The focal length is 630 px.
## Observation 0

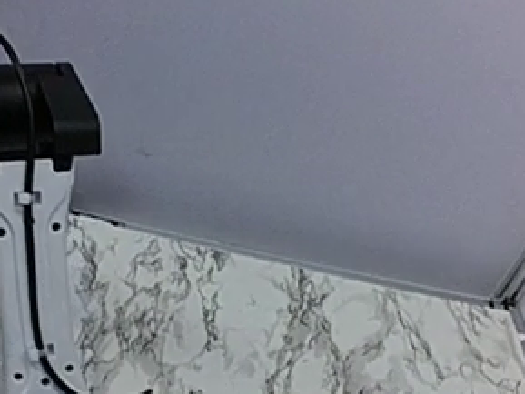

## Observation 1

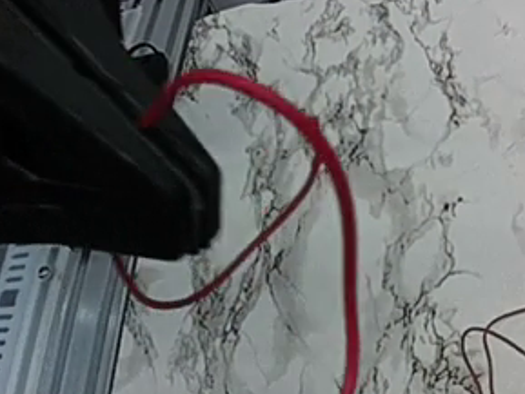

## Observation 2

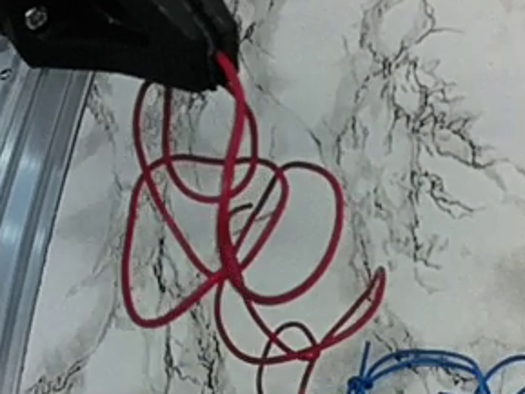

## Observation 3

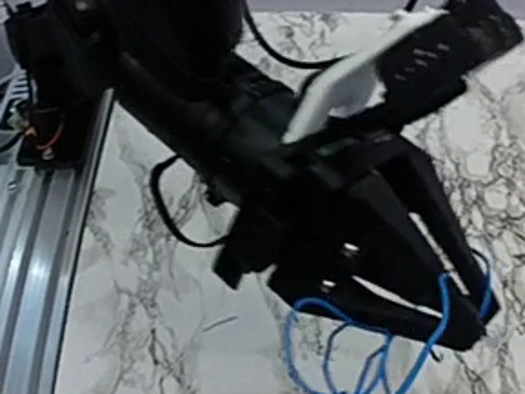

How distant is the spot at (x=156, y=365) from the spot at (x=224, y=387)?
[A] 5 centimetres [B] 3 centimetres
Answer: A
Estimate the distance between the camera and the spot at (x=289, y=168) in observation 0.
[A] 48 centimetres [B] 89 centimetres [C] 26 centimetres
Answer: B
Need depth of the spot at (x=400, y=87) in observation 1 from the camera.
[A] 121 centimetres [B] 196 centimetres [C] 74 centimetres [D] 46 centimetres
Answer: D
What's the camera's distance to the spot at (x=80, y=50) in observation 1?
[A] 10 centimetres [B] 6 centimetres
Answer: A
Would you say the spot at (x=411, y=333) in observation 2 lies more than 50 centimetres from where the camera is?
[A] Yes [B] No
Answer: B
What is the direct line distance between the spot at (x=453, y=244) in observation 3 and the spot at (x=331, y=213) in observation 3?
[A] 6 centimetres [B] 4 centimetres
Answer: A
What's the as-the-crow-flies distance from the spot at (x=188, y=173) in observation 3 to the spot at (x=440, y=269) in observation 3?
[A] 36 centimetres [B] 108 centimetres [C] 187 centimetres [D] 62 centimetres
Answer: A
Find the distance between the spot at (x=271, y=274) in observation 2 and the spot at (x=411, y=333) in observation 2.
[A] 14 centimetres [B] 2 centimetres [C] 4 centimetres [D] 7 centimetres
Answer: D
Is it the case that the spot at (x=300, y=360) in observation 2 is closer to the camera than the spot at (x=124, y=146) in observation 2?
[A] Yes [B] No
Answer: A
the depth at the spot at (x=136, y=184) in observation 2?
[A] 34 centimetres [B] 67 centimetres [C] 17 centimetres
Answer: A
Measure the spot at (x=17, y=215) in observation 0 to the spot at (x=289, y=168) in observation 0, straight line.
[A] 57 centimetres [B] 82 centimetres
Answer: A
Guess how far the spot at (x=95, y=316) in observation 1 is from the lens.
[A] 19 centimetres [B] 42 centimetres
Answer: B
